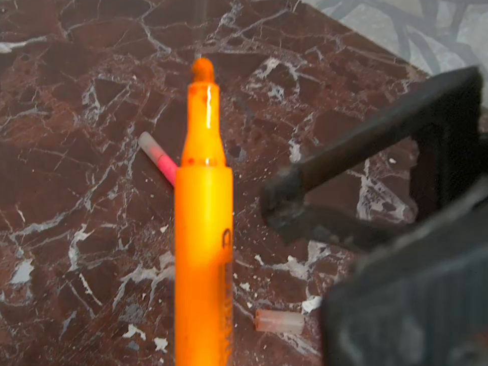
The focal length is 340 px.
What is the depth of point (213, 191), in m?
0.082
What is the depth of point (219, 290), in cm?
8.2
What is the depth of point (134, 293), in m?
0.274
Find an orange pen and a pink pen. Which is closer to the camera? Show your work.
Orange pen: at (203, 182), depth ≈ 8.1 cm
Pink pen: at (146, 140), depth ≈ 34.7 cm
Depths: 8.1 < 34.7
Closer: orange pen
